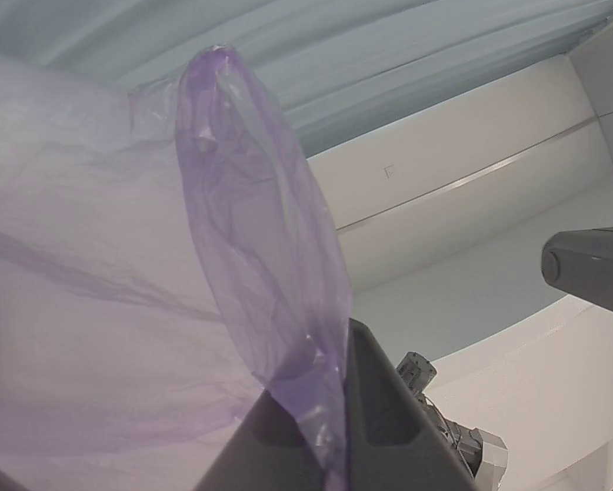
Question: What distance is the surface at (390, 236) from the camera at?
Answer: About 6.6 ft from the camera.

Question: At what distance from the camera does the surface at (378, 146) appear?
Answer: 6.0 ft, roughly.

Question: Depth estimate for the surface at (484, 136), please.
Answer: Maybe 5.6 ft.

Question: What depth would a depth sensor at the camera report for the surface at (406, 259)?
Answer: Around 6.7 ft.

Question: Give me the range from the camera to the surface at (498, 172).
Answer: Estimated at 5.8 ft.

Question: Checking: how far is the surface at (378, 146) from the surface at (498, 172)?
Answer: My estimate is 2.8 ft.

